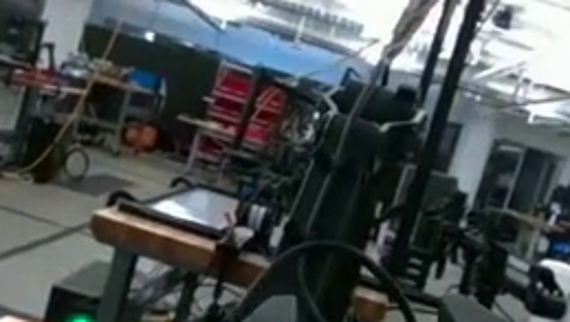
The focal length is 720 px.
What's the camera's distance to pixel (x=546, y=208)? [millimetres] 5439 millimetres
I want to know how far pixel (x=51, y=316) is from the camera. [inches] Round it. 86 inches
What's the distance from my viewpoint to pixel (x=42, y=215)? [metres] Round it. 4.96 metres
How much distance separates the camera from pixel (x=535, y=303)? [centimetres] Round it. 160 centimetres
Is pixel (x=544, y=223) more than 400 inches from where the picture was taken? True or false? False
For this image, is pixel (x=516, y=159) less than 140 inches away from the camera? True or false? False
